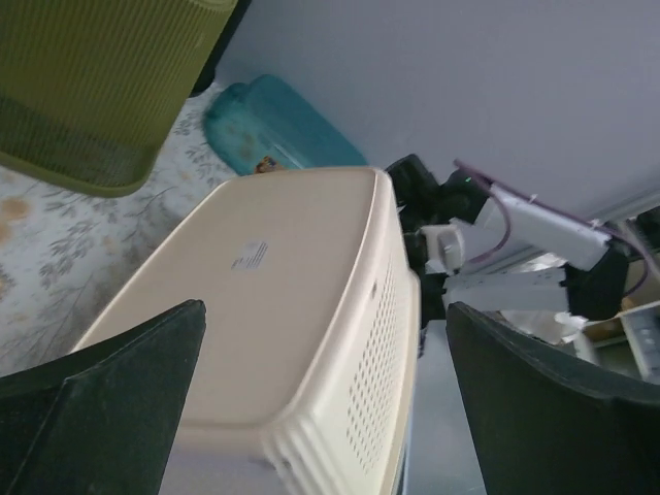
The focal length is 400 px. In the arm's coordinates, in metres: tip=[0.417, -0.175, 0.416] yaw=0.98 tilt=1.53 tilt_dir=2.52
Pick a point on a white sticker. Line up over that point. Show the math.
White sticker: at (253, 253)
Spot straight below the gripper: (69, 459)
Offset right in the image ≈ 0.037 m
Offset up in the image ≈ 0.121 m
Image right, in the arm's axes = (cos(yaw), sin(yaw)) = (cos(0.98), sin(0.98)) = (0.557, 0.830)
Image up, in the arm's axes = (-sin(yaw), cos(yaw)) = (-0.830, 0.557)
Move = offset right × image right + offset up × image up = 0.037 × (0.557, 0.830) + 0.121 × (-0.830, 0.557) = (-0.080, 0.098) m
Goal = tip + move = (0.417, -0.175) + (-0.080, 0.098) = (0.337, -0.077) m
Distance to move = √((-0.080)² + 0.098²) = 0.127 m
Lined up to begin with (within 0.02 m)? 0.127 ≥ 0.02, so no
